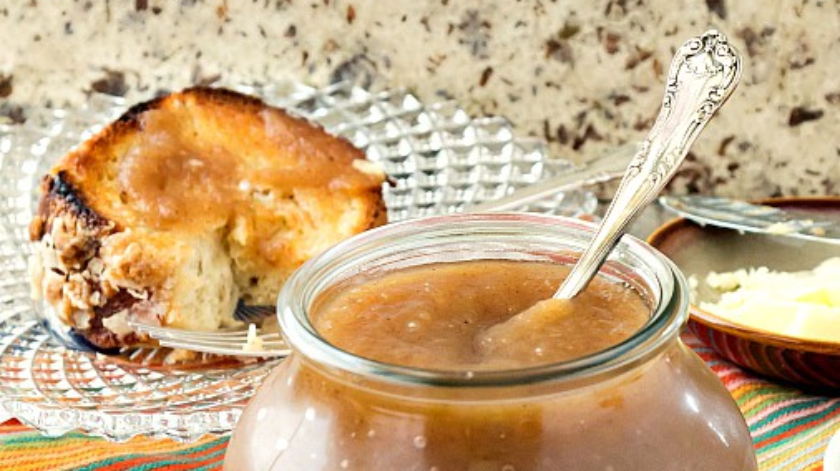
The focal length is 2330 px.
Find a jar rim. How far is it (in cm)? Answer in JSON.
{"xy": [503, 236], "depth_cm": 54.6}
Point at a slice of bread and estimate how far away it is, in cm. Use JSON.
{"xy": [191, 211], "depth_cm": 70.0}
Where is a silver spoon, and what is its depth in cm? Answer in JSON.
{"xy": [648, 168], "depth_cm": 53.4}
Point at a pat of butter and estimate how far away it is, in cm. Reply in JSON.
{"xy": [809, 305], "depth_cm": 68.6}
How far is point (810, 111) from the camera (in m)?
0.837
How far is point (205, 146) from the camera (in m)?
0.725
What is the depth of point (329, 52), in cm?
81.8
